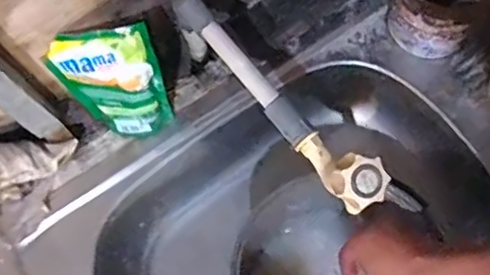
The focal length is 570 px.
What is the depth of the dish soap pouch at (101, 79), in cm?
63.8
